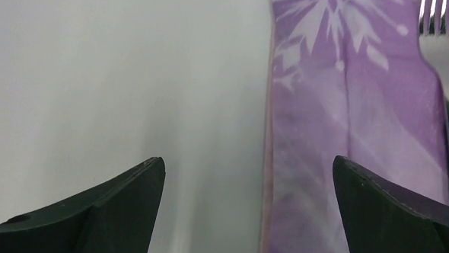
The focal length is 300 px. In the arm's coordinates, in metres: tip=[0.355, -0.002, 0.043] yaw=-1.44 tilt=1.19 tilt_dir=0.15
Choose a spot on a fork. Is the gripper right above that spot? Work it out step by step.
Fork: at (447, 58)
Going straight down, the gripper lands at: (250, 173)
Offset right in the picture ≈ 0.121 m
Offset up in the picture ≈ 0.067 m
Picture right, in the arm's axes = (cos(yaw), sin(yaw)) = (cos(-1.44), sin(-1.44)) = (0.130, -0.991)
Picture up, in the arm's axes = (-sin(yaw), cos(yaw)) = (0.991, 0.130)
Move = offset right · picture right + offset up · picture up = 0.121 · (0.130, -0.991) + 0.067 · (0.991, 0.130) = (0.082, -0.111) m
Goal = tip + move = (0.355, -0.002) + (0.082, -0.111) = (0.437, -0.113) m
Distance to move = √(0.082² + (-0.111)²) = 0.138 m
Lined up (within 0.02 m)? 0.138 ≥ 0.02, so no
